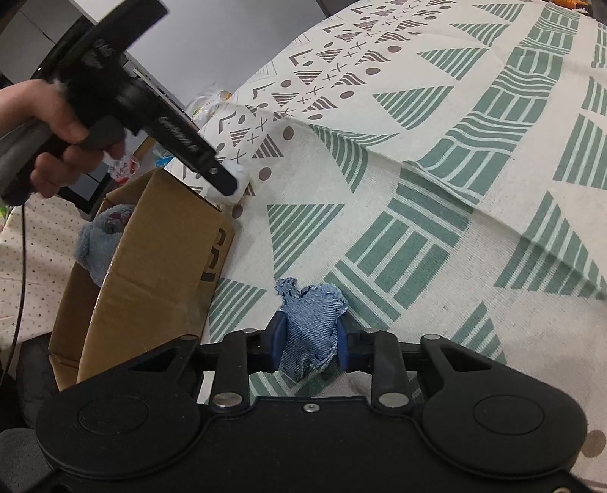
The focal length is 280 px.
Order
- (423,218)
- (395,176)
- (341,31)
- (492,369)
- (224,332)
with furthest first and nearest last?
(341,31)
(224,332)
(395,176)
(423,218)
(492,369)

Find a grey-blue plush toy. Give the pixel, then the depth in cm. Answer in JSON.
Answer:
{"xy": [102, 242], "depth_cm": 22.0}

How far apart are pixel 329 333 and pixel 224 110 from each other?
16.43 inches

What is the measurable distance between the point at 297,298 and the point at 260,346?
54 millimetres

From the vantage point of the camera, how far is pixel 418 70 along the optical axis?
0.231m

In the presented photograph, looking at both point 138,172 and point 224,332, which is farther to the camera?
point 138,172

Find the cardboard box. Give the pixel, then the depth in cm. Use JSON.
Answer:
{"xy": [151, 265], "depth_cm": 18.7}

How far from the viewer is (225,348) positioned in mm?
81

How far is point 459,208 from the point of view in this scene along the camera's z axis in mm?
146

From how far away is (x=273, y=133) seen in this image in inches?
11.26

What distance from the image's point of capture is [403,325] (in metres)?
0.140

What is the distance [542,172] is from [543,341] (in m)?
0.097

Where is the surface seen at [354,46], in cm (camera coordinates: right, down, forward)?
(5.9, -27.6, 30.9)

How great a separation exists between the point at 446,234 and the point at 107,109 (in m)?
0.227

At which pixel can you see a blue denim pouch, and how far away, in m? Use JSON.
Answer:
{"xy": [311, 322], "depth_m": 0.136}

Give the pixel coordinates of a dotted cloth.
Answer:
[34, 242]

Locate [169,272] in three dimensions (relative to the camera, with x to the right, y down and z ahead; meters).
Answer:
(-0.110, 0.018, 0.199)

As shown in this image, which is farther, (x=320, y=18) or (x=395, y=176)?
(x=320, y=18)

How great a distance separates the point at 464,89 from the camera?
0.626 feet

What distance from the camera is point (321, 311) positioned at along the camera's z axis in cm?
13.7

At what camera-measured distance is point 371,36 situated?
0.300m
